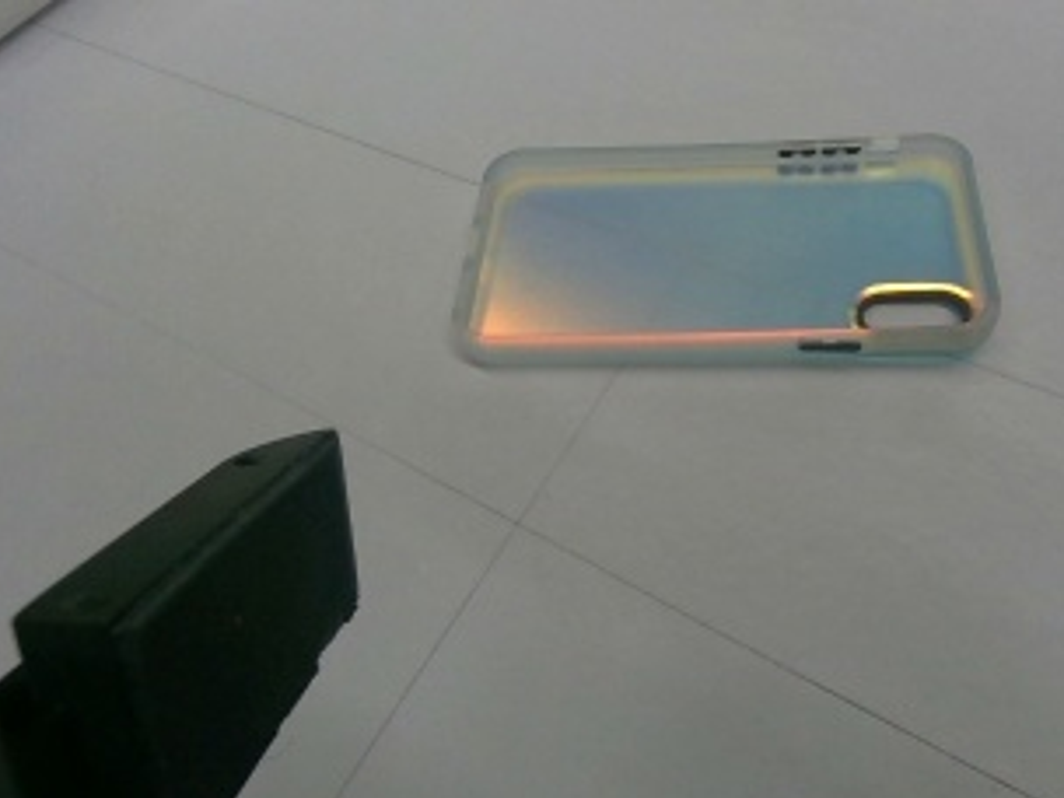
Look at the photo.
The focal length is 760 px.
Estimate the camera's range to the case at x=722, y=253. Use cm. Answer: Roughly 22.7 centimeters
